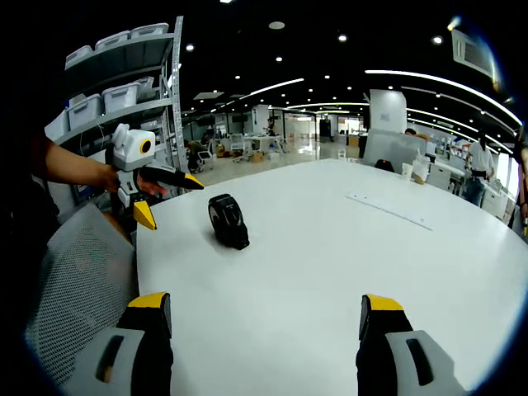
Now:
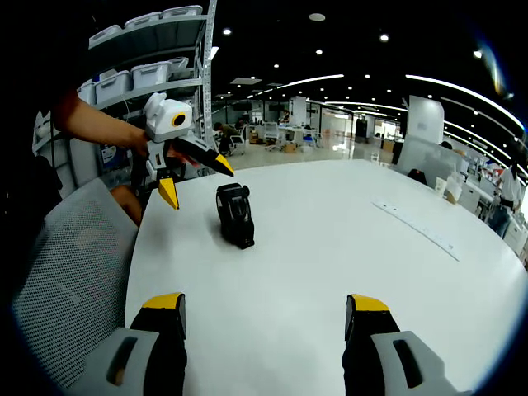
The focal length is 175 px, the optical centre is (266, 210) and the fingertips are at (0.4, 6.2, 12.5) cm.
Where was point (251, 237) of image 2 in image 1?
[246, 238]
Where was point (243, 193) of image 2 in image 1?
[233, 201]
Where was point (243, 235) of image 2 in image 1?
[239, 237]
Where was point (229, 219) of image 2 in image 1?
[225, 225]
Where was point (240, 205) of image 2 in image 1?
[234, 211]
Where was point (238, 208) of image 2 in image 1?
[232, 214]
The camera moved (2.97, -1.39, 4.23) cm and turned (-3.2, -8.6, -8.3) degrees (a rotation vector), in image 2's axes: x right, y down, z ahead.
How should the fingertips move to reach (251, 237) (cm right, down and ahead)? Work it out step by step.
Same point in image 1: (246, 238)
Lens distortion: small
Corrected for the turn = (246, 238) rotated by (3.2, 8.6, 8.3) degrees = (269, 227)
Parallax in x = 269 − 251 = 18 px
Pixels from centre = 269 − 266 = 3 px
Depth = (focal length × move right − pixels from centre × move ahead) ÷ parallax = (175 × 2.97 − 3 × 4.23) ÷ 18 = (519.75 − 12.69) ÷ 18 = 507.06 ÷ 18 = 28.2 cm
Right of the camera ≈ -2.5 cm
Down from the camera ≈ 4.5 cm
Offset = (right, down, depth) − fingertips = (-2.5, 4.5, 28.2) − (0.4, 6.2, 12.5) = (-2.9, -1.7, 15.7) cm
Between the fingers? no
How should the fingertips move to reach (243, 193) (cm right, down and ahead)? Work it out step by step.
Same point in image 1: (233, 201)
Lens distortion: small
Corrected for the turn = (233, 201) rotated by (3.2, 8.6, 8.3) degrees = (262, 189)
Parallax in x = 262 − 243 = 19 px
Pixels from centre = 262 − 266 = -4 px
Depth = (focal length × move right − pixels from centre × move ahead) ÷ parallax = (175 × 2.97 − (-4) × 4.23) ÷ 19 = (519.75 − (-16.92)) ÷ 19 = 536.67 ÷ 19 = 28.2 cm
Right of the camera = (x − centre x) × depth ÷ focal length = (243 − 266) × 28.2 ÷ 175 = -3.7 cm
Down from the camera = (y − centre y) × depth ÷ focal length = (193 − 210) × 28.2 ÷ 175 = -2.7 cm
Offset = (right, down, depth) − fingertips = (-3.7, -2.7, 28.2) − (0.4, 6.2, 12.5) = (-4.1, -8.9, 15.7) cm
Between the fingers? no
